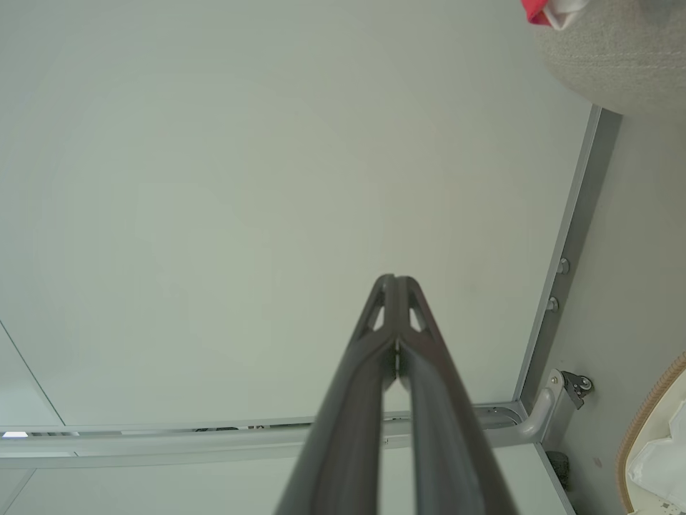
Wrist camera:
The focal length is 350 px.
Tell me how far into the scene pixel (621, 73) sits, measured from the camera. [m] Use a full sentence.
Looking through the camera, pixel (621, 73) is about 0.203 m away.
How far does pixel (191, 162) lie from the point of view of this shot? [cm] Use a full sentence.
The camera sees pixel (191, 162) at a depth of 61.7 cm.
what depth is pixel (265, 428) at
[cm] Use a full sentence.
Looking through the camera, pixel (265, 428) is about 88.8 cm away.
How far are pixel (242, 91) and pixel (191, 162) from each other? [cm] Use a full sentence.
As the crow flies, pixel (242, 91) to pixel (191, 162) is 14.7 cm.
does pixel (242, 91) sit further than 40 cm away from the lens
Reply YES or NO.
YES
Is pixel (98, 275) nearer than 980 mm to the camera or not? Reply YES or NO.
YES
